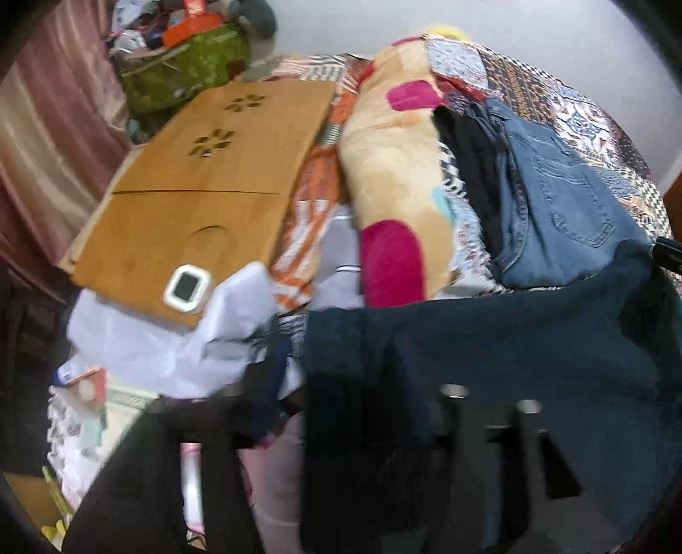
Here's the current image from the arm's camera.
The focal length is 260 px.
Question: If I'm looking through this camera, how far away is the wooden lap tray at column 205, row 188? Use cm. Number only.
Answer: 29

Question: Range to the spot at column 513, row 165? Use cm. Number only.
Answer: 24

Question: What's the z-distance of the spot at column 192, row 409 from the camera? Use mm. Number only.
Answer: 63

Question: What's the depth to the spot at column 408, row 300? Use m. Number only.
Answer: 0.19

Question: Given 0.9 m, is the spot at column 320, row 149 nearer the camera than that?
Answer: Yes.

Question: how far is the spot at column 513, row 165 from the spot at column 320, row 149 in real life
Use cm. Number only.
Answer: 28

